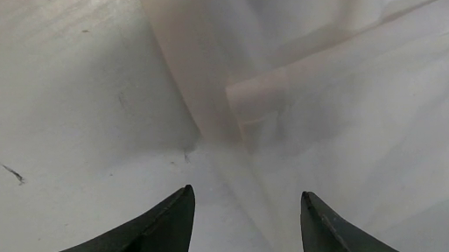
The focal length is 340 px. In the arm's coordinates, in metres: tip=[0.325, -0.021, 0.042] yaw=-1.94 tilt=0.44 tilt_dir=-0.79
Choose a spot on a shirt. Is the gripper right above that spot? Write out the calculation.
Shirt: pixel (402, 120)
Where the gripper would land: (237, 161)
Offset right in the picture ≈ 0.091 m
Offset up in the picture ≈ 0.018 m
Picture right, in the arm's axes = (cos(yaw), sin(yaw)) = (cos(-1.94), sin(-1.94)) = (-0.361, -0.933)
Picture up, in the arm's axes = (-sin(yaw), cos(yaw)) = (0.933, -0.361)
Move = offset right × picture right + offset up × picture up = 0.091 × (-0.361, -0.933) + 0.018 × (0.933, -0.361) = (-0.016, -0.091) m
Target = tip + move = (0.325, -0.021) + (-0.016, -0.091) = (0.309, -0.112) m
Distance to move = √((-0.016)² + (-0.091)²) = 0.092 m
Lined up (within 0.02 m)? 0.092 ≥ 0.02, so no
